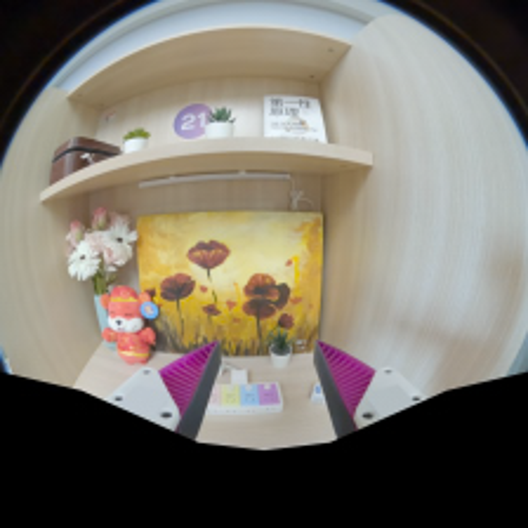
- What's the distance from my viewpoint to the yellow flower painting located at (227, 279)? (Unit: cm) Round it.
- 51 cm
